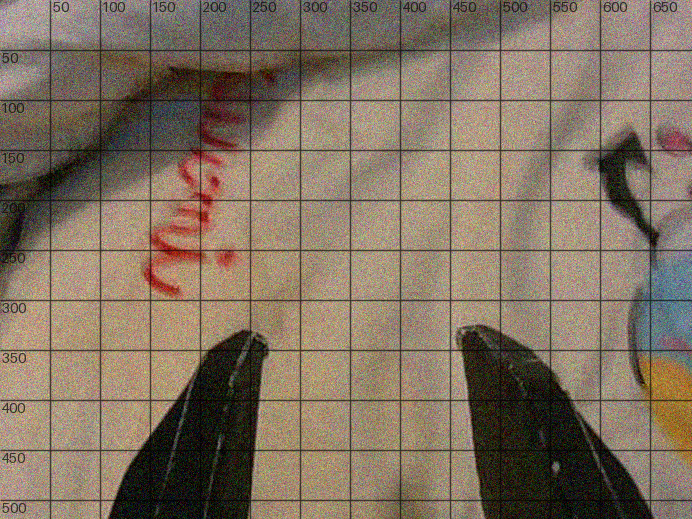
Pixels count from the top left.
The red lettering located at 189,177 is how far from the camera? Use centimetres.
25.2 cm.
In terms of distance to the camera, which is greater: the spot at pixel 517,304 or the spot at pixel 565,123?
The spot at pixel 565,123.
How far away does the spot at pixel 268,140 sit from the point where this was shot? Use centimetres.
25.8 cm.
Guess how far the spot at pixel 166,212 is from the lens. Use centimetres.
24.2 cm.
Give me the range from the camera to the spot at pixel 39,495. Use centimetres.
19.7 cm.
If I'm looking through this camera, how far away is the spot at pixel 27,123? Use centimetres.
22.8 cm.
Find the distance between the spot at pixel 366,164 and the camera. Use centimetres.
24.7 cm.
